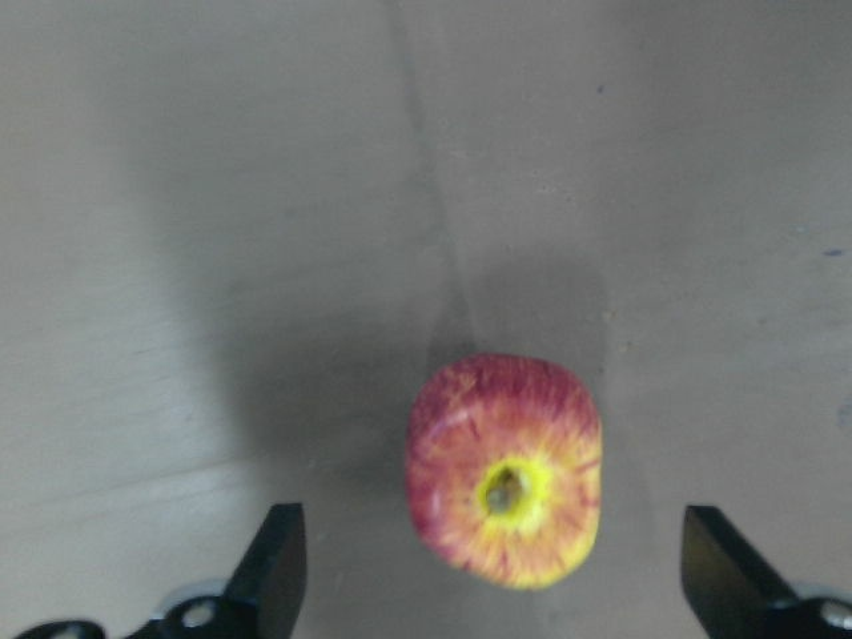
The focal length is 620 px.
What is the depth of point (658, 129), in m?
0.204
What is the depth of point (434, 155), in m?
0.204
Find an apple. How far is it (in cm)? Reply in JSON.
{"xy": [503, 451], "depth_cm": 16.4}
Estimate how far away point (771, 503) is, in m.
0.238
